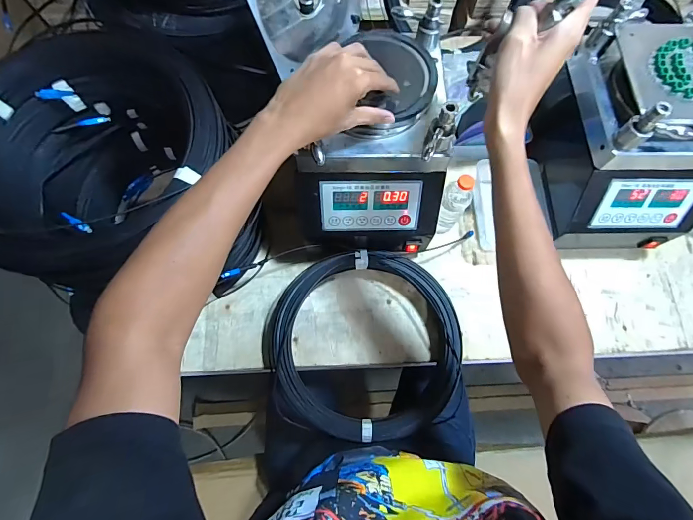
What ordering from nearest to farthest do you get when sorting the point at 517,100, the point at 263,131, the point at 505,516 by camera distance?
the point at 505,516 < the point at 517,100 < the point at 263,131

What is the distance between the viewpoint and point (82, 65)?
48.5 centimetres

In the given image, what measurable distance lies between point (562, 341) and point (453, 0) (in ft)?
2.977

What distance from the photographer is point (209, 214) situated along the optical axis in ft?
1.077

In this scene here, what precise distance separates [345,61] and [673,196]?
0.546 metres

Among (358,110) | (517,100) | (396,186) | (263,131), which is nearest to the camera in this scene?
(517,100)

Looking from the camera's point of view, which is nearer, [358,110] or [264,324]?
[358,110]

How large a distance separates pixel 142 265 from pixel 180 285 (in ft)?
0.108

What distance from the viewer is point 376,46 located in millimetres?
505

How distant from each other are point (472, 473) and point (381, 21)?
843mm

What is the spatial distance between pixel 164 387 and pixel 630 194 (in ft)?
2.183

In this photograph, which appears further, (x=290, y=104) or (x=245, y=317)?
(x=245, y=317)

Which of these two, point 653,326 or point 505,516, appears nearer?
point 505,516

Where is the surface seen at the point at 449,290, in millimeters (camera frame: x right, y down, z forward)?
(191, 56, 658)

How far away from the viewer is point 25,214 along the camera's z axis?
488mm

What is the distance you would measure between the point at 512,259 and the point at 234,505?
64.7cm

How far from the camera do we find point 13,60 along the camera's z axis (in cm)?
43.7

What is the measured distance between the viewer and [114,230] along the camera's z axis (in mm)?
473

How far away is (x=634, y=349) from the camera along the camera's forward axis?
2.027 feet

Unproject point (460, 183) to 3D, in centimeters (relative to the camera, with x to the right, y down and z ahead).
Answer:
(18.9, -12.6, 58.8)

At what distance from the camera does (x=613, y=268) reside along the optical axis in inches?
26.29

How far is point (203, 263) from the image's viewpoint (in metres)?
0.321

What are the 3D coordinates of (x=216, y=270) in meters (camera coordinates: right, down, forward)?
(-0.124, 0.011, 0.347)
